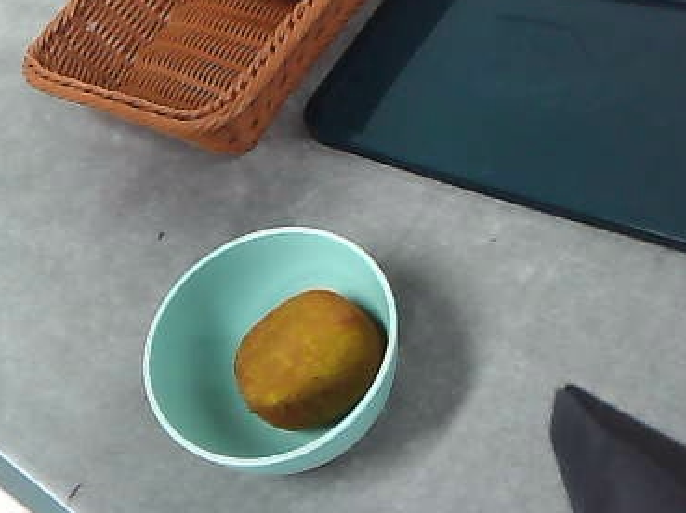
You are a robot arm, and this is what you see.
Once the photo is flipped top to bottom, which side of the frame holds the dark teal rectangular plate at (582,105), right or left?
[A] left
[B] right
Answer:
B
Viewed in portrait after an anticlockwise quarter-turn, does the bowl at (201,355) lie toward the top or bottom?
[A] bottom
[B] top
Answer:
A
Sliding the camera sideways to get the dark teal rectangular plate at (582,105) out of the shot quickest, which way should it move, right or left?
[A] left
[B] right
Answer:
A
